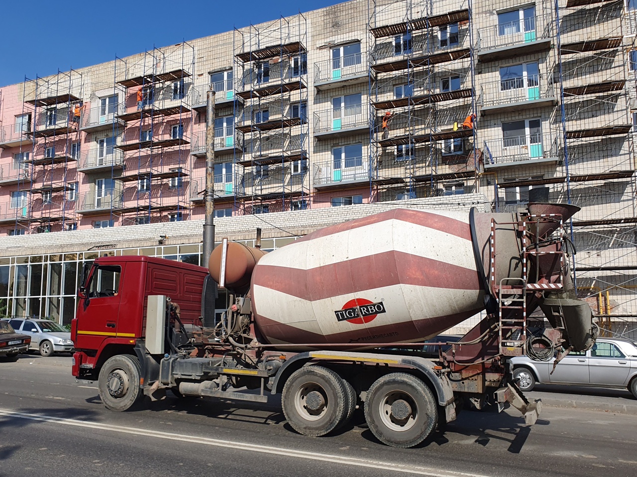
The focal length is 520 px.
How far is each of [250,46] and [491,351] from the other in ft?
103

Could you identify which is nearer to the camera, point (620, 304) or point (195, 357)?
point (195, 357)

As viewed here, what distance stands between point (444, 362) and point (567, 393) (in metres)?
7.68

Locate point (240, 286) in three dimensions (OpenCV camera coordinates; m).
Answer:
(-1.42, 0.88, 9.39)

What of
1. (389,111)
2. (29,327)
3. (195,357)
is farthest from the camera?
(389,111)

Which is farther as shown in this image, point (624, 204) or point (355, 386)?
point (624, 204)

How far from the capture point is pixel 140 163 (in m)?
37.7

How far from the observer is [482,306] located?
7379 millimetres

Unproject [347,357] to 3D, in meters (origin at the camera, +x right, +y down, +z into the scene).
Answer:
(0.42, 1.72, 7.52)

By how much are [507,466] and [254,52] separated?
30893mm

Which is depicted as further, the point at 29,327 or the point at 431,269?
the point at 29,327

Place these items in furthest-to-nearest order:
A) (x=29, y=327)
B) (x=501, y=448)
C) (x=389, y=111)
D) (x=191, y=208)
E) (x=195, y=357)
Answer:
(x=191, y=208), (x=389, y=111), (x=29, y=327), (x=195, y=357), (x=501, y=448)

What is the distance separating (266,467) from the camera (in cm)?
597

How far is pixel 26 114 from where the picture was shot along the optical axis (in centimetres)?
4284

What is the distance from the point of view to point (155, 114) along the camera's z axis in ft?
120

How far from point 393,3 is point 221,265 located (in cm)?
2614

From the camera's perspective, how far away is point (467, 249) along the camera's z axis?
23.9 feet

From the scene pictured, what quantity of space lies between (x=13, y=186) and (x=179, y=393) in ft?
136

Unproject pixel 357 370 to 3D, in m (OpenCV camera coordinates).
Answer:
(0.58, 1.97, 7.74)

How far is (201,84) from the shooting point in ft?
118

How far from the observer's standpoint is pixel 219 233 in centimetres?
2759

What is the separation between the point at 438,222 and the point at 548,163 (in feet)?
68.5

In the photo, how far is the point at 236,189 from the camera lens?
3378cm
